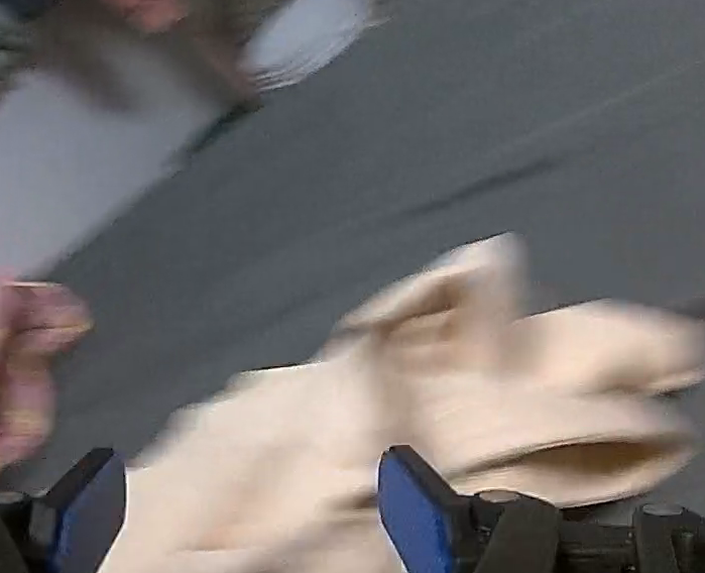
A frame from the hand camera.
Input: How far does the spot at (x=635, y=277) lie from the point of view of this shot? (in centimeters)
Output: 21.9 centimeters
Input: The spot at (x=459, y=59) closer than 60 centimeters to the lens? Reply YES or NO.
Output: YES
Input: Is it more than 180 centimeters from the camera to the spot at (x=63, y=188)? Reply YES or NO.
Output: NO
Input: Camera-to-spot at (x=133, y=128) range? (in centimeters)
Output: 151.1 centimeters
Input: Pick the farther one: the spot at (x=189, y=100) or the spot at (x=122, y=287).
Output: the spot at (x=189, y=100)
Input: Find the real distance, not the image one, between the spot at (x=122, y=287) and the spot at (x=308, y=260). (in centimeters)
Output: 20.0 centimeters
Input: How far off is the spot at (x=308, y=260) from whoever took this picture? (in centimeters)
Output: 35.8 centimeters
